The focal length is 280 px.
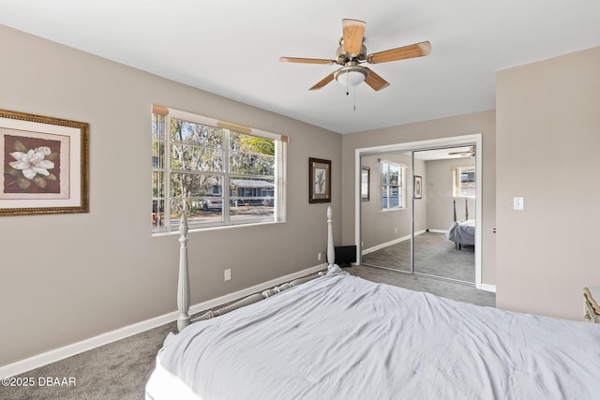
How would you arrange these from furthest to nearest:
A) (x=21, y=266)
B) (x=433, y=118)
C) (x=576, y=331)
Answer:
(x=433, y=118)
(x=21, y=266)
(x=576, y=331)

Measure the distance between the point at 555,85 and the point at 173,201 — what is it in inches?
144

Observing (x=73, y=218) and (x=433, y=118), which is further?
(x=433, y=118)

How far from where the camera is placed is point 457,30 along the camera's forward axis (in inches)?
78.5

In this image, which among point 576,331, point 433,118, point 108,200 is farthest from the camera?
point 433,118

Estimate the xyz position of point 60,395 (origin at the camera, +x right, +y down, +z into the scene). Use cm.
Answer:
(-153, 125, 179)

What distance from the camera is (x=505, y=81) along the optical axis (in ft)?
8.39

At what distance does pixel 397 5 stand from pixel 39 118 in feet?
8.60

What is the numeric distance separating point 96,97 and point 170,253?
1528 millimetres

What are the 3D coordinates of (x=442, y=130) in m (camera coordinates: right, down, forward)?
(2.11, -1.02, 4.12)

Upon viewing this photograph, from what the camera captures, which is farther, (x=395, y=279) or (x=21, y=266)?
(x=395, y=279)

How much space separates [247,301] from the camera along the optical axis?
1.83 meters

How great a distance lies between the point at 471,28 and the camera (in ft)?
6.47

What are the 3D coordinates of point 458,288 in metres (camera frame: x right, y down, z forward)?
(2.16, 1.20, 3.80)

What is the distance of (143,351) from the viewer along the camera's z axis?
2281 millimetres

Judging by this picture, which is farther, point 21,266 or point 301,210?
point 301,210

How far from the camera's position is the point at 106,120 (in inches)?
94.3

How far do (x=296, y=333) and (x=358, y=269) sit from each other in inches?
141

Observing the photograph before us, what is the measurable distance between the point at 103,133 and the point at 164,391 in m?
2.13

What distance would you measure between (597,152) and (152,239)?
388 cm

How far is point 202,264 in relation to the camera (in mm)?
3072

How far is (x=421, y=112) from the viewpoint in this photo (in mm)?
3887

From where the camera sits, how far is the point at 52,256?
2.14 metres
